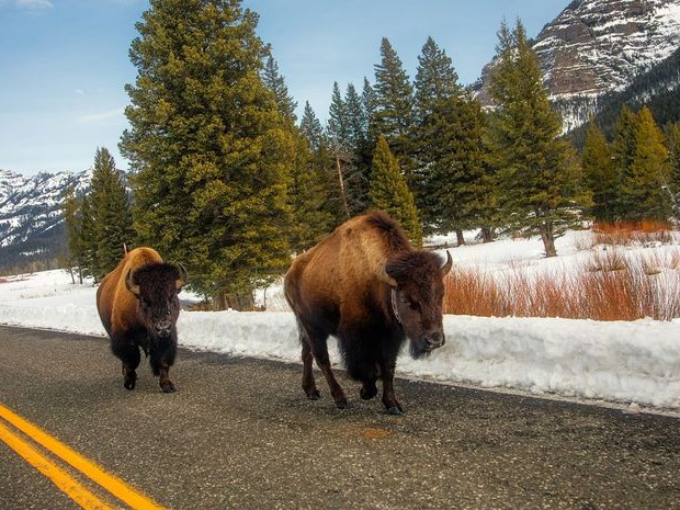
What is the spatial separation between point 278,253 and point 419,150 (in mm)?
25630

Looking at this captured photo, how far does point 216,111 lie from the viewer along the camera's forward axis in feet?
52.3

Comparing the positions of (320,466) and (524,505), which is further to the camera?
(320,466)

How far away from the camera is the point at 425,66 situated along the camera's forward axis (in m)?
39.5

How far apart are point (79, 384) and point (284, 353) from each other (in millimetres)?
3227

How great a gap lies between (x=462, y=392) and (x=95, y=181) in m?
48.3

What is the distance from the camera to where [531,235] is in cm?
2586

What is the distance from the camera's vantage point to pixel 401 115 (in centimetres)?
4043

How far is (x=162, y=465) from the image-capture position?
3828mm

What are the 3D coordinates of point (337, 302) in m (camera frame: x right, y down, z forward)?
(-0.03, 0.49, 4.95)

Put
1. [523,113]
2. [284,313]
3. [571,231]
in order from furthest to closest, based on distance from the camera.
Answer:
[571,231], [523,113], [284,313]

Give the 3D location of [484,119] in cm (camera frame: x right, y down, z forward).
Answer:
(1175, -1113, 3929)

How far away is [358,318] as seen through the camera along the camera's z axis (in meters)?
4.60

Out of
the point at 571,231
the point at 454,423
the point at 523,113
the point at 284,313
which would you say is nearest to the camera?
the point at 454,423

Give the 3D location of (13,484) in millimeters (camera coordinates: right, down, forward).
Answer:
(-2600, 1824, 3706)

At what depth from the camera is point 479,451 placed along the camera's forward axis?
364 centimetres

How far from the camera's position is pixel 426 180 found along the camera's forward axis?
38.4 meters

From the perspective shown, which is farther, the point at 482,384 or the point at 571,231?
the point at 571,231

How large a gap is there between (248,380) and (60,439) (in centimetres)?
244

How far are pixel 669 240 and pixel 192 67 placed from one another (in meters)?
19.7

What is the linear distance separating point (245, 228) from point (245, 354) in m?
8.11

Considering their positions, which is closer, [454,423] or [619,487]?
[619,487]

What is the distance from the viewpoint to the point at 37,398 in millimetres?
6505
